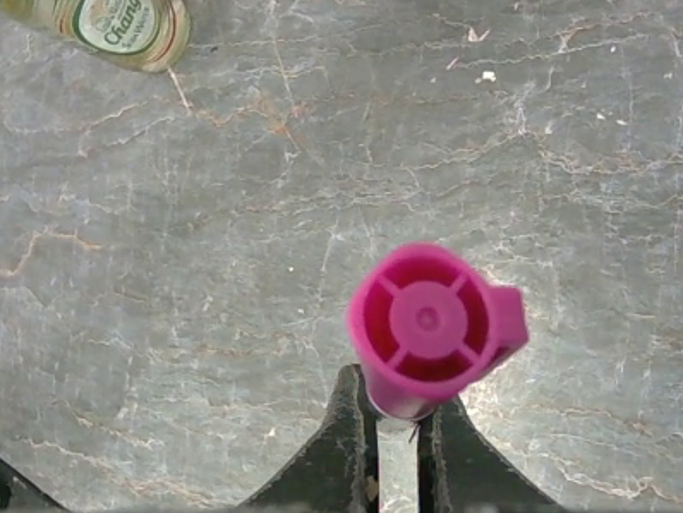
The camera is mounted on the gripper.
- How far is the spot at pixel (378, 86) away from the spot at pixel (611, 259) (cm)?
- 16.6 centimetres
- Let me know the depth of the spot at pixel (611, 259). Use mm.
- 302 millimetres
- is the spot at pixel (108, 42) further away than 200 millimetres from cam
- yes
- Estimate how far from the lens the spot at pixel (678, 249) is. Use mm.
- 287 millimetres
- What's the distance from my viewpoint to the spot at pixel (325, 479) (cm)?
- 8.7 centimetres
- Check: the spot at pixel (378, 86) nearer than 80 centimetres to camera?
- yes
